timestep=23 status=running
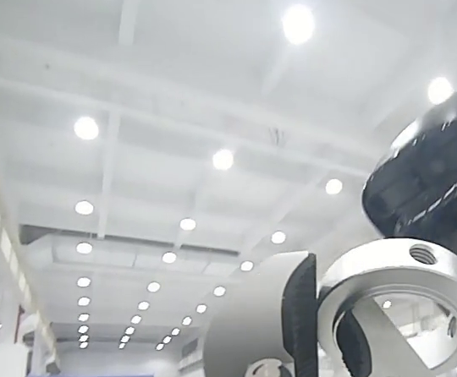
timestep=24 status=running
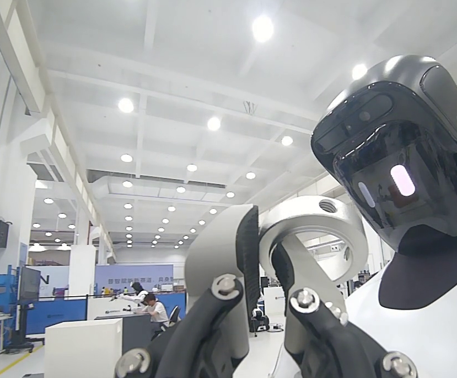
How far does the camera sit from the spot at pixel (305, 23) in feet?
Approx. 12.6 feet.
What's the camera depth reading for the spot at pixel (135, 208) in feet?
Approx. 25.1 feet.
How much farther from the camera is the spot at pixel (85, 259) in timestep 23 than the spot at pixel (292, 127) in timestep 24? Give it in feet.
7.2 feet.
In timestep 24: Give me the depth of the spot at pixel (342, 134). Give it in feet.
Approx. 1.0 feet.
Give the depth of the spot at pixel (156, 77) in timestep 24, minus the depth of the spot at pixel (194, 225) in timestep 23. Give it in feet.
-6.7 feet.
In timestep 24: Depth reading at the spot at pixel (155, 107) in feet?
Approx. 17.9 feet.
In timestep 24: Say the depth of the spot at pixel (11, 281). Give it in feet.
Approx. 15.1 feet.
